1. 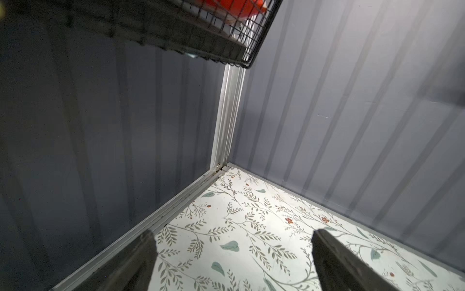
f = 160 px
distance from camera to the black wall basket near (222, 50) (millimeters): 122
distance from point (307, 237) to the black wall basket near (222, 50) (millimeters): 343
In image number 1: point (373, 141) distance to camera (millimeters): 356
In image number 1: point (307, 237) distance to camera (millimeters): 317
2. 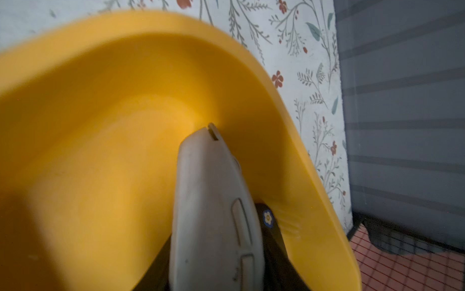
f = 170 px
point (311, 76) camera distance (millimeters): 216
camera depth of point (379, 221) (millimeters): 307
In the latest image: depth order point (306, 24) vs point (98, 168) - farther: point (306, 24)
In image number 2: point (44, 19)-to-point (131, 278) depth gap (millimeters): 24
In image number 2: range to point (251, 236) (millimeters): 63
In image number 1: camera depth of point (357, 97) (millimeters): 348
